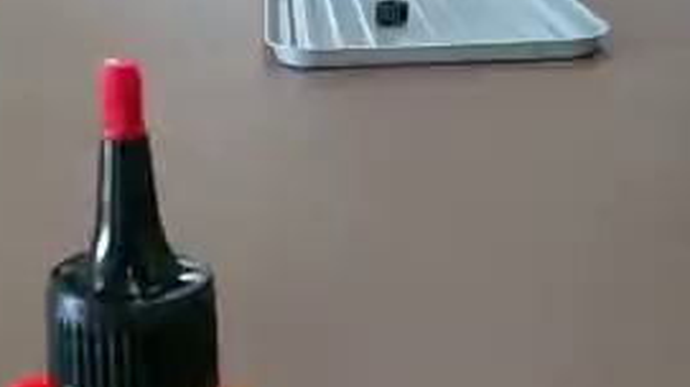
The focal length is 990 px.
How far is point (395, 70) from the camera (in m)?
0.555
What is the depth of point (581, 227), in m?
0.358
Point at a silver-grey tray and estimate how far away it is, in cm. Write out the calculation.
Location: (479, 6)
Endpoints: (265, 15), (583, 5)
Span in the image = sqrt((583 - 265)^2 + (15 - 5)^2) = 318 px
Actual span: about 20.1 cm
Depth = focal length * actual span / span in the image = 990 * 20.1 / 318 = 62.6 cm
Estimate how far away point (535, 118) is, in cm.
46.6
